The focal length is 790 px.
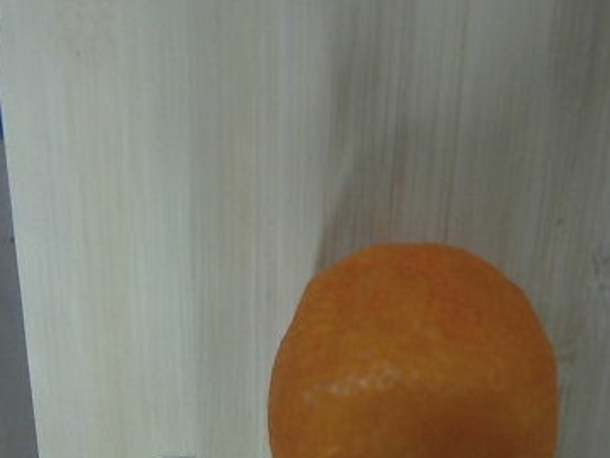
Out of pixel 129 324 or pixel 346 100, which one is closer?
pixel 346 100

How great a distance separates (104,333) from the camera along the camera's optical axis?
0.25m

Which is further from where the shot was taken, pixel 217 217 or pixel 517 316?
pixel 217 217

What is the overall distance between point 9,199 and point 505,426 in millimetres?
163

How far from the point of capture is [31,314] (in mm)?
252

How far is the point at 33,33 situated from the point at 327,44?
3.19 inches

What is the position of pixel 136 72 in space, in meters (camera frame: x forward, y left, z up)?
(0.220, 0.046, 0.043)

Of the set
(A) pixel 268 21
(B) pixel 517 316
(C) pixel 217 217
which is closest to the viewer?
(B) pixel 517 316

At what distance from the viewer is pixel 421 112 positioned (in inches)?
8.33

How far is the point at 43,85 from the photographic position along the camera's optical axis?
22.5 centimetres

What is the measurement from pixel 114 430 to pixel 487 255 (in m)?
0.14

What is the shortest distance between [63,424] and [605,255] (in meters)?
0.18

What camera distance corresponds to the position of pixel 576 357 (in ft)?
0.76

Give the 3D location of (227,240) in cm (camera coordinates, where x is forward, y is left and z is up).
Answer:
(23.3, 2.3, -0.3)

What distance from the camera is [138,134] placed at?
226 millimetres

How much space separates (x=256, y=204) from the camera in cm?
22.8

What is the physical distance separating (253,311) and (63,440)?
83 mm

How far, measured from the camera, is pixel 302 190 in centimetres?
22.4

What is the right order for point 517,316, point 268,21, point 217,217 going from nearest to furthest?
point 517,316, point 268,21, point 217,217

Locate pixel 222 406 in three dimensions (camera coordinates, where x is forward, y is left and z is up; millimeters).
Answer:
(255, 26, -57)

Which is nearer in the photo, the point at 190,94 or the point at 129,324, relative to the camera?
the point at 190,94

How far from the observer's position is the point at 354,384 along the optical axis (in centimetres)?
17.3
